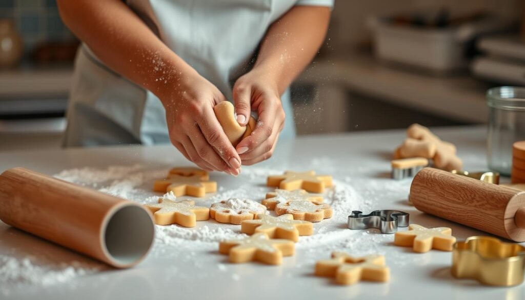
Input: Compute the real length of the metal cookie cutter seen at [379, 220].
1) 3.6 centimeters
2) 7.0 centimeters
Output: 2)
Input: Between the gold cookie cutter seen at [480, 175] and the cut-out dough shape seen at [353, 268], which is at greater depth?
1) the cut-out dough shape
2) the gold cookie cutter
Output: 2)
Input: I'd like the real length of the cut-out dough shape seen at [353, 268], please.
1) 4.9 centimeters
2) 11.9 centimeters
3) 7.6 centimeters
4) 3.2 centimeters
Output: 3)
